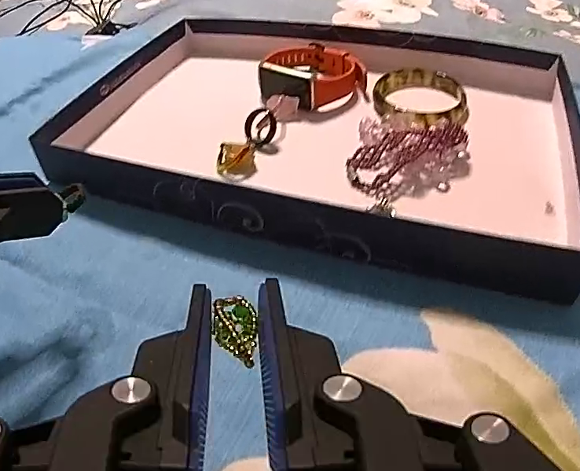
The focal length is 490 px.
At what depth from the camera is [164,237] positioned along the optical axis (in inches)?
9.16

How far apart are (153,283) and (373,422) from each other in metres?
0.16

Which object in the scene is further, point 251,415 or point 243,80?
point 243,80

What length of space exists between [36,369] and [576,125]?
0.29 m

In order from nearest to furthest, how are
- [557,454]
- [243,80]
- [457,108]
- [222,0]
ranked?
[557,454] < [457,108] < [243,80] < [222,0]

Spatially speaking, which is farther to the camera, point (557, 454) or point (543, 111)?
point (543, 111)

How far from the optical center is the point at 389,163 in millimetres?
253

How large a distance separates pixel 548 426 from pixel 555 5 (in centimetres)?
80.6

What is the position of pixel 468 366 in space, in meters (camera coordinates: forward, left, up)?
(0.171, -0.068, -0.051)

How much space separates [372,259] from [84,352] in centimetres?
12.9

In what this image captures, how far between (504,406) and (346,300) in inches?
3.10

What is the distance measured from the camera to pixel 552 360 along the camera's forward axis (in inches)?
6.58

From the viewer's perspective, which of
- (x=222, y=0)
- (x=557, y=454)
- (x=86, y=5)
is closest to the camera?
(x=557, y=454)

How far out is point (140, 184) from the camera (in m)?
0.23

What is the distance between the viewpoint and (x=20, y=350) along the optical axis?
0.19 metres

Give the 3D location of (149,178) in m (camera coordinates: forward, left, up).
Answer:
(0.227, 0.068, 0.027)

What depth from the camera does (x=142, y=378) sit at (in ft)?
0.27

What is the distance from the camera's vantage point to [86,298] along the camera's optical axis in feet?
0.68

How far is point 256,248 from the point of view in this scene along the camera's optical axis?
8.79 inches

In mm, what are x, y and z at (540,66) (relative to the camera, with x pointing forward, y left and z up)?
(287, -177, 110)

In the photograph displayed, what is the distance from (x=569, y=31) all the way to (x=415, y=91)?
47.8 centimetres

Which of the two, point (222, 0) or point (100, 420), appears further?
point (222, 0)

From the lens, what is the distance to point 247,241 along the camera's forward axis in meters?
0.23
